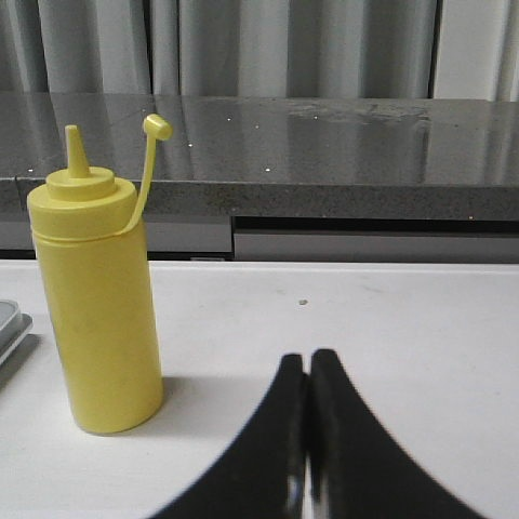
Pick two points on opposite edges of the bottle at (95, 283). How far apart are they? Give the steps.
Physical span ≈ 17.7 cm
Edges: (91, 432), (99, 166)
Span in the image = √((99 - 91)² + (432 - 166)²) = 266 px
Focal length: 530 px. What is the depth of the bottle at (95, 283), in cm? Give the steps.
Distance from the camera = focal length · physical span / span in the image = 530 · 17.7 / 266 = 35.3 cm
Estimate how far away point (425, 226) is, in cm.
62.1
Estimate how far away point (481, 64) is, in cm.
114.3
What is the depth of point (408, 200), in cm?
57.8
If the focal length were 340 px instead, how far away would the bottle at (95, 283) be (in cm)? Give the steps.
Distance from the camera = focal length · physical span / span in the image = 340 · 17.7 / 266 = 22.6 cm
